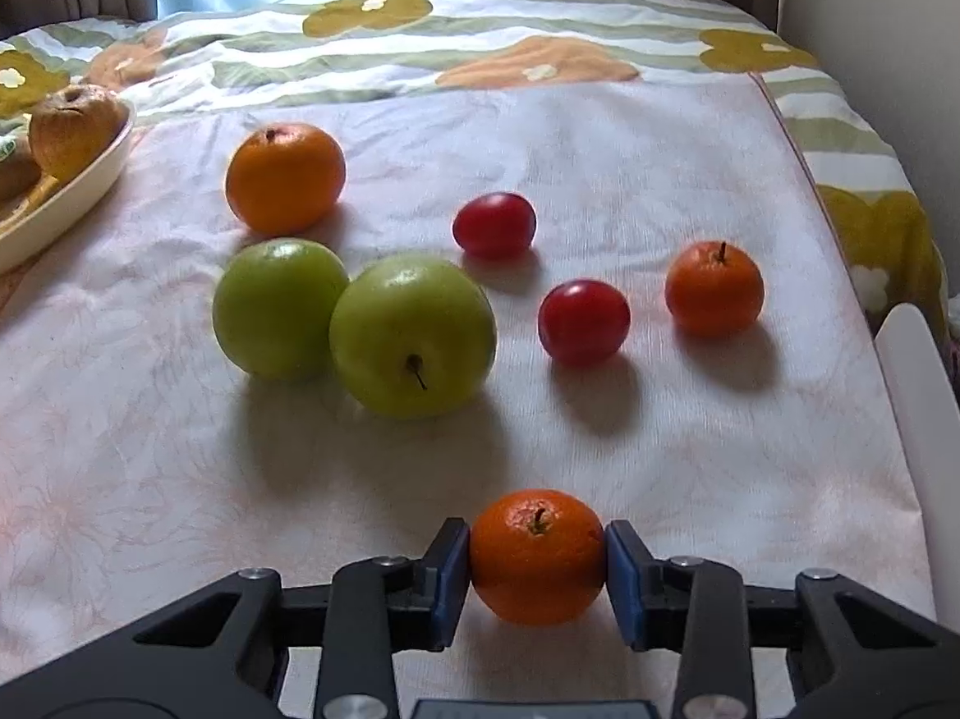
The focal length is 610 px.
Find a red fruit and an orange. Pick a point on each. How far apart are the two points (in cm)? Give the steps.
Red fruit: pixel (581, 315), depth ≈ 21.0 cm
Orange: pixel (535, 545), depth ≈ 12.9 cm
Gap across the image ≈ 6.2 cm
Depth gap = 21.0 - 12.9 = 8.1 cm
Distance = √(gap across the image² + depth gap²) = √(6.2² + 8.1²) = 10.2 cm
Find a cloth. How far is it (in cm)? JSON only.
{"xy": [125, 471], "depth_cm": 19.5}
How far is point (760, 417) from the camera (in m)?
0.205
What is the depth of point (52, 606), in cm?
15.8
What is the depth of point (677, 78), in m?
0.789
